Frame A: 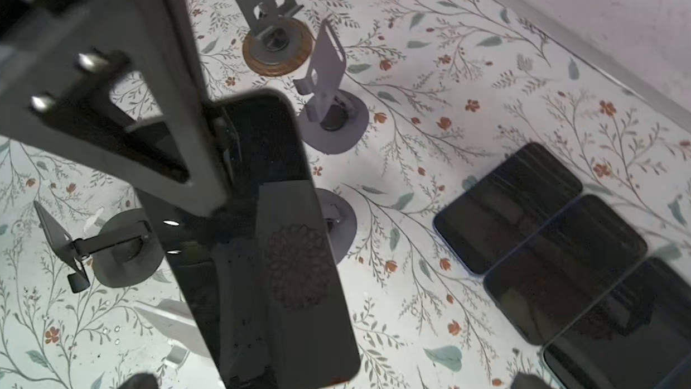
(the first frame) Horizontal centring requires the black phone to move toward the left.
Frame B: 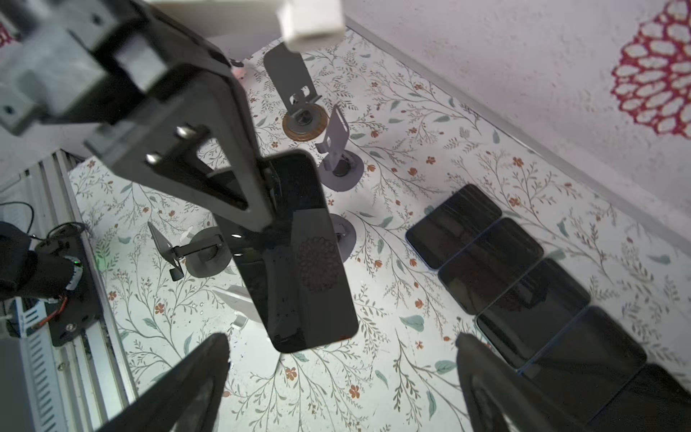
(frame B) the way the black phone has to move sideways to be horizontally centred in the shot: left.
